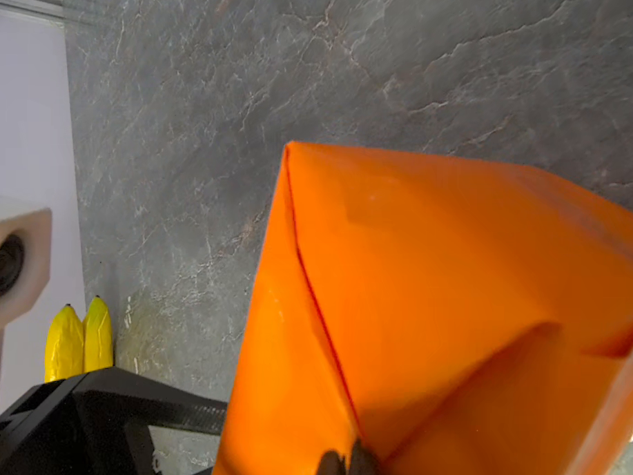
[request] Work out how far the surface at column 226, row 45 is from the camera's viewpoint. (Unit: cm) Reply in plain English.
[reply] It's 36.6 centimeters away.
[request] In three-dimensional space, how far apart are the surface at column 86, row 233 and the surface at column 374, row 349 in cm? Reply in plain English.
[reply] Roughly 64.4 centimeters.
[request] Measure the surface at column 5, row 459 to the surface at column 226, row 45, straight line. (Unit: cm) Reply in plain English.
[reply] Looks like 30.0 centimeters.
